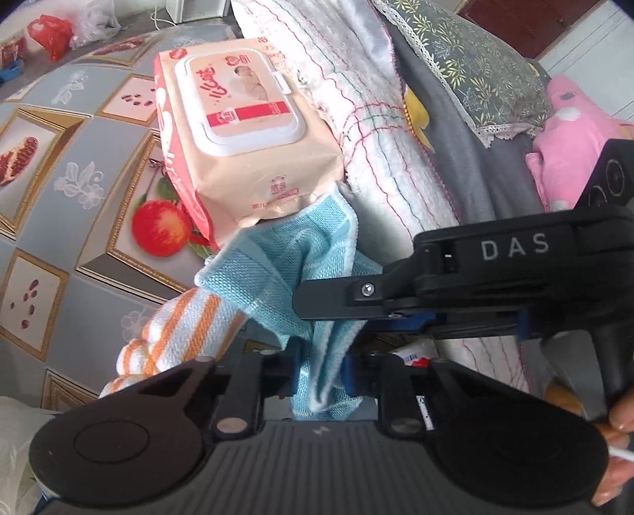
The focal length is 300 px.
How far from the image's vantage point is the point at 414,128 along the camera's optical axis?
221 millimetres

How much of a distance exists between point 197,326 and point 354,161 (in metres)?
0.147

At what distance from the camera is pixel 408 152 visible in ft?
0.658

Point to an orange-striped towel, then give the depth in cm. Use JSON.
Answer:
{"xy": [178, 333], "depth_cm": 13.9}

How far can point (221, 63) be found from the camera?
0.595ft

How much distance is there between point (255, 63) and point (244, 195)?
0.121m

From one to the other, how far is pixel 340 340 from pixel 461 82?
360mm

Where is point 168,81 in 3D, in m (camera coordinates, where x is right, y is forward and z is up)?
(-0.113, 0.167, 0.144)

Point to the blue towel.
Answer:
(285, 269)

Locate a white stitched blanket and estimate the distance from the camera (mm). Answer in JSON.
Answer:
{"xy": [380, 151], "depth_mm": 192}

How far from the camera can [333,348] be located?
142 millimetres

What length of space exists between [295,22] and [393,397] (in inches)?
10.99

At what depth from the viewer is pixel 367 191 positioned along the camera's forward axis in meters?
0.199

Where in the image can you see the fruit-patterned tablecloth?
(60, 222)

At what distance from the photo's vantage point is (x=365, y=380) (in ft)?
0.339

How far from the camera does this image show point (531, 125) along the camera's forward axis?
43.6cm

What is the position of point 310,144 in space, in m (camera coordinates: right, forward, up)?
(-0.005, 0.191, 0.089)

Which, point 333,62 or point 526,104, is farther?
point 526,104

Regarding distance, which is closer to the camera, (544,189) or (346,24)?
(346,24)

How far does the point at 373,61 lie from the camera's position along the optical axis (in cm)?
22.9

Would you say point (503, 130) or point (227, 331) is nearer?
point (227, 331)
